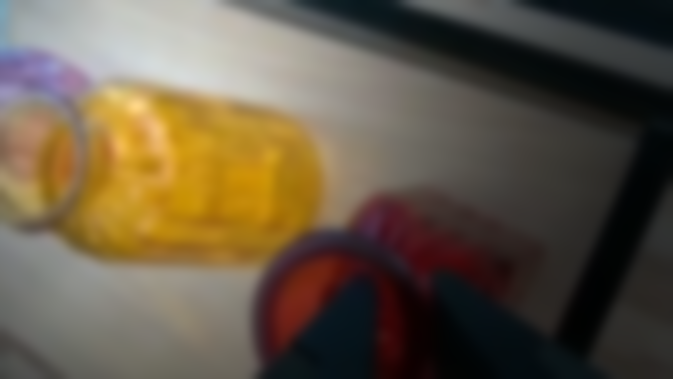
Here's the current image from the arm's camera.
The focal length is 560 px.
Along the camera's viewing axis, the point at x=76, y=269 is 28.0 cm out.
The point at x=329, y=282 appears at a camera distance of 10.6 cm.
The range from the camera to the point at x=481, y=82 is 35.3 cm.
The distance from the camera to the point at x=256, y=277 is 23.8 cm.
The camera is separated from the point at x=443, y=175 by 21.1 cm.
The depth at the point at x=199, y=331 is 24.9 cm.
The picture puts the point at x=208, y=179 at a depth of 16.7 cm.
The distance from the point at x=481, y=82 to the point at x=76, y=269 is 25.7 cm.
